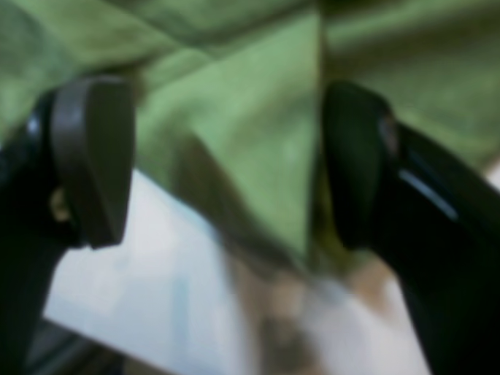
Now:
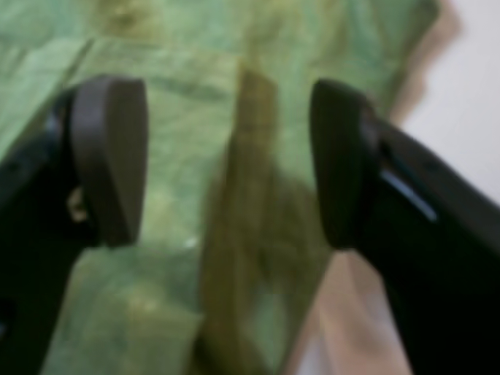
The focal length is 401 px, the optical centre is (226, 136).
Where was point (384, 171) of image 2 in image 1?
on the gripper
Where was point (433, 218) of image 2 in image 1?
on the gripper
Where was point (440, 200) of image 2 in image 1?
on the gripper
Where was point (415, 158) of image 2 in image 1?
on the gripper
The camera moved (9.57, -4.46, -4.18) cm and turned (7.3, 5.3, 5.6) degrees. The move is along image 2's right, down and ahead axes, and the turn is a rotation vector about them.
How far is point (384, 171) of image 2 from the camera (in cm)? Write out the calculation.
Same point in image 1: it moves with the camera, so can't triangulate
Depth ≈ 7.9 cm
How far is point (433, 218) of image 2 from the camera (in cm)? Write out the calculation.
Same point in image 1: it moves with the camera, so can't triangulate
Depth ≈ 6.8 cm
